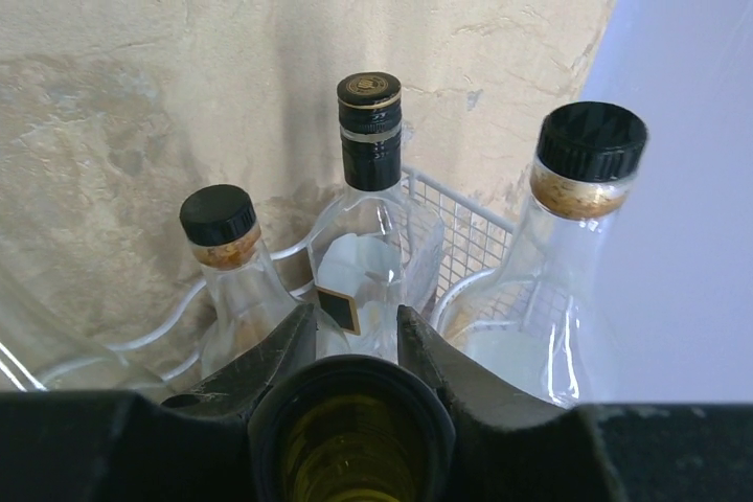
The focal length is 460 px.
* **distance camera to the black cap at pixel (594, 133) (cm):** 12.7
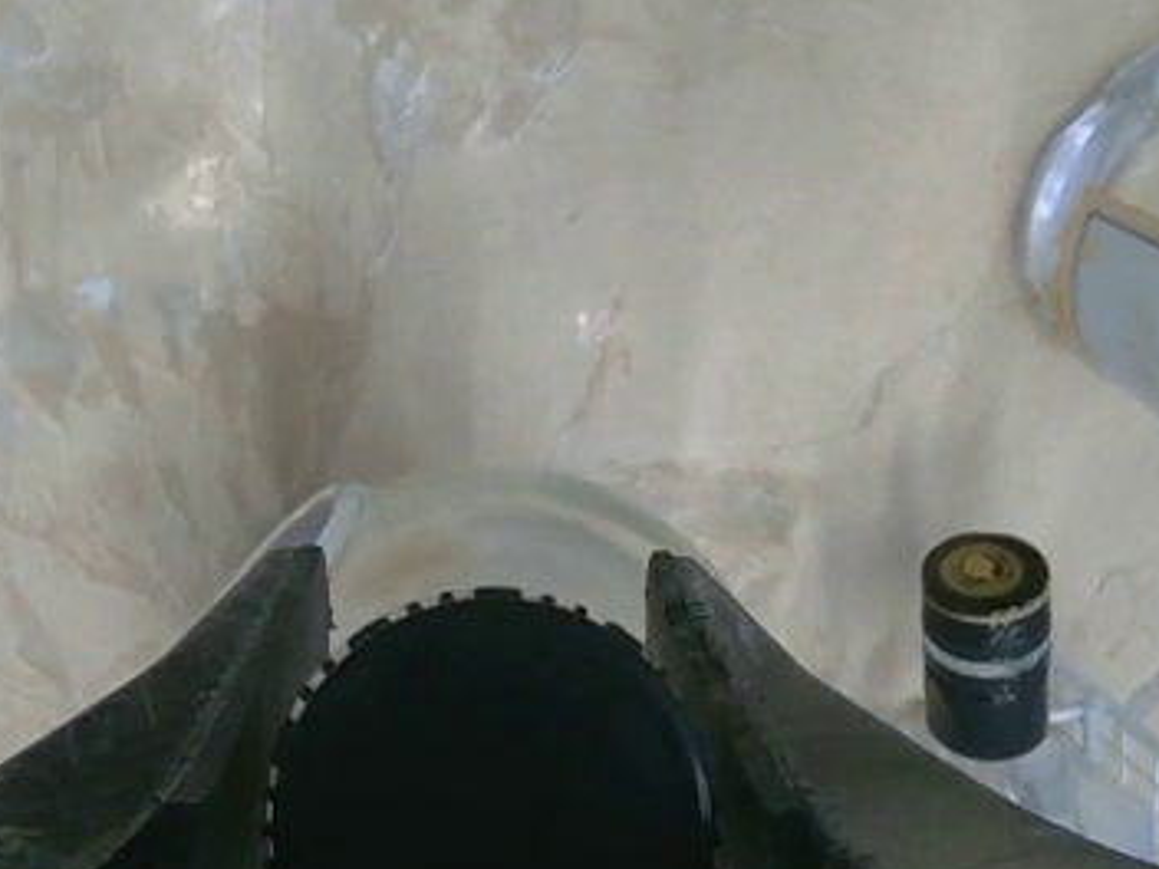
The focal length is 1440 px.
* **distance camera to the black cap at pixel (986, 571) (cm):** 32.8
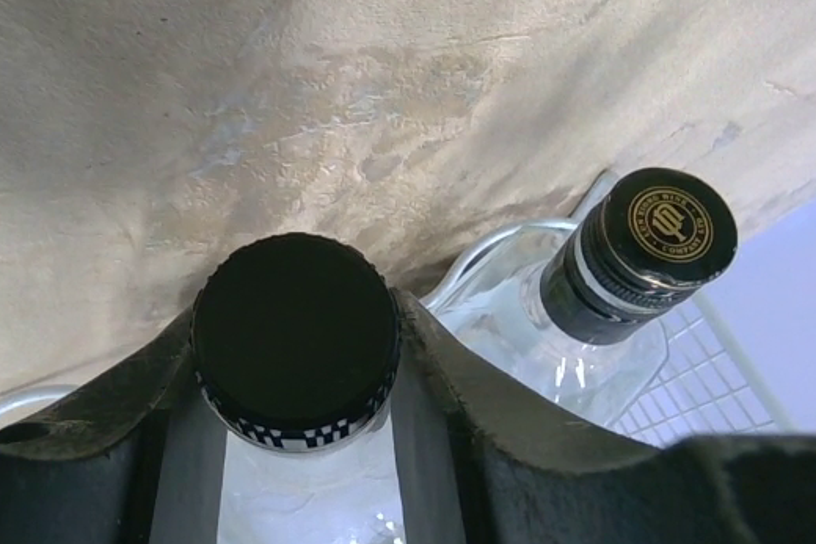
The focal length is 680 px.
* **distance camera to the black cap at pixel (652, 245) (cm):** 14.8
